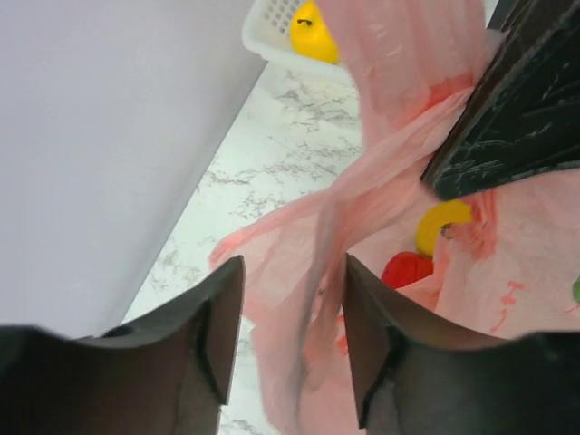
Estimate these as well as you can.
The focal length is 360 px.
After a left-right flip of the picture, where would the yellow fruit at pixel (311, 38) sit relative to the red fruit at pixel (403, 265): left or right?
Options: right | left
right
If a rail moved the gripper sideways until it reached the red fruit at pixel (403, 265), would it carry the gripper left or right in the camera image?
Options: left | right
right
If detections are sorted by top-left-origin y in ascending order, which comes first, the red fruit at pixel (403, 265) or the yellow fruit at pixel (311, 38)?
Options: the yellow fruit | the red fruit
the yellow fruit
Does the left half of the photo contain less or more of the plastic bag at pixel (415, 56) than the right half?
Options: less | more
less
